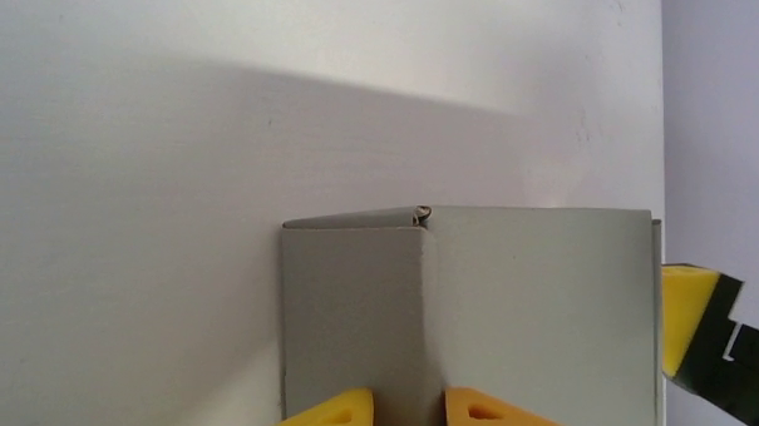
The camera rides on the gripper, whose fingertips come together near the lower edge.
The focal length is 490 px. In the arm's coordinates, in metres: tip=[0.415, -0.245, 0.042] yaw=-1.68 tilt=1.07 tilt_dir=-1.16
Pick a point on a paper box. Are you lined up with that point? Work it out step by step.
Paper box: at (540, 311)
Going straight down, the gripper lands at: (299, 392)
Offset right in the picture ≈ 0.040 m
Offset up in the picture ≈ 0.015 m
Picture right, in the arm's axes = (cos(yaw), sin(yaw)) = (cos(-1.68), sin(-1.68)) = (-0.109, -0.994)
Picture up, in the arm's axes = (-sin(yaw), cos(yaw)) = (0.994, -0.109)
Move = offset right · picture right + offset up · picture up = 0.040 · (-0.109, -0.994) + 0.015 · (0.994, -0.109) = (0.011, -0.041) m
Target = tip + move = (0.415, -0.245) + (0.011, -0.041) = (0.426, -0.286) m
Distance to move = √(0.011² + (-0.041)²) = 0.042 m
Lined up (within 0.02 m)? 0.042 ≥ 0.02, so no
